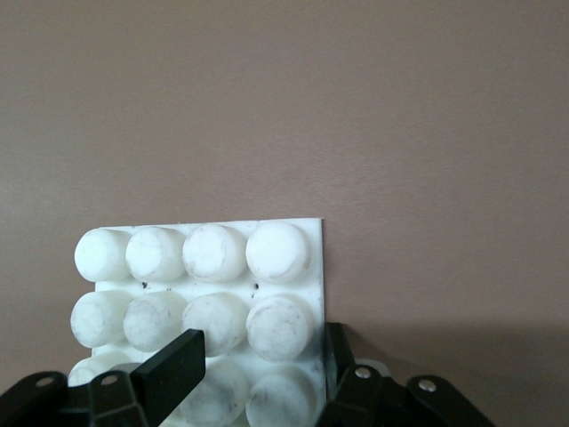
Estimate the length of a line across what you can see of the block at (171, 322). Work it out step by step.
Real span ≈ 12.3 cm
Edge pixels: (71, 322), (323, 322)
Span in the image = 323 − 71 = 252 px
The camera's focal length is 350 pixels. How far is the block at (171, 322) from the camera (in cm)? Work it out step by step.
Distance from the camera = focal length × real span / span in the image = 350 × 12.3 / 252 = 17.1 cm
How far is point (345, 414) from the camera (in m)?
0.087
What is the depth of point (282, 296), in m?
0.150
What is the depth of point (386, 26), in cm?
17.1
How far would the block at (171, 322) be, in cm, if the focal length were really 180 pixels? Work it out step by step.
Distance from the camera = focal length × real span / span in the image = 180 × 12.3 / 252 = 8.8 cm
